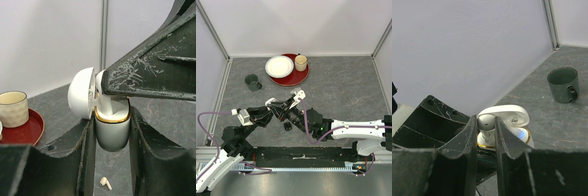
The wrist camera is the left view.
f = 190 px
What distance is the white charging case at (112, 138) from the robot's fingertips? The fingertips are 3.3 cm from the white charging case at (112, 138).
